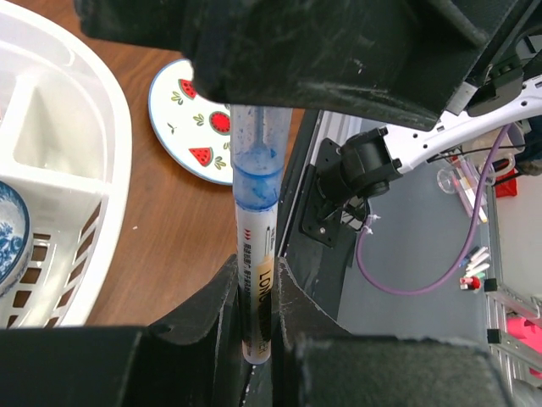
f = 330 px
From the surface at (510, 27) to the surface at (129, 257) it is 38 cm.
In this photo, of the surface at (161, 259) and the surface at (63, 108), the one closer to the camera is the surface at (63, 108).
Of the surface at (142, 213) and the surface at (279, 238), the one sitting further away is the surface at (279, 238).
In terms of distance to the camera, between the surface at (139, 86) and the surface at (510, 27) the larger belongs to the surface at (139, 86).
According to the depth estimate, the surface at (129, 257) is 37 cm from the camera.
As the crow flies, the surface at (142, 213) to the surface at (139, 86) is 18 cm.
